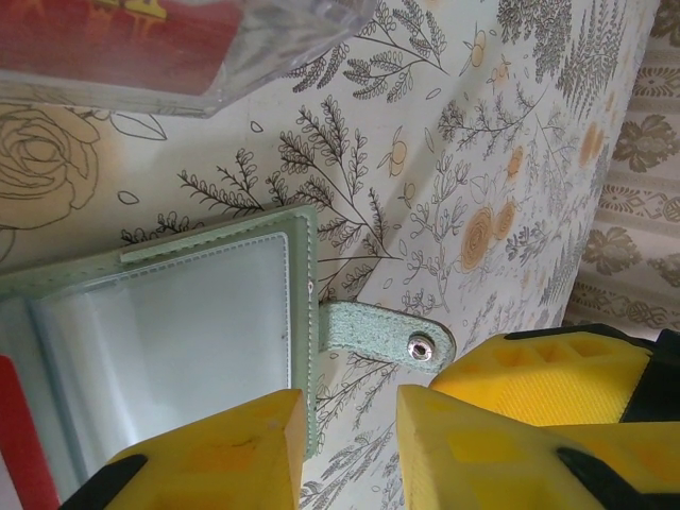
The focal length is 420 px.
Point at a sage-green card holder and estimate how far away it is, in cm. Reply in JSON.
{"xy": [133, 342], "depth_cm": 9.7}
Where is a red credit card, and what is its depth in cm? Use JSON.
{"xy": [156, 45], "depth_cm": 7.0}
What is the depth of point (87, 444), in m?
0.094
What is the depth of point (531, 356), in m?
0.123
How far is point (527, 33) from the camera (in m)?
0.216
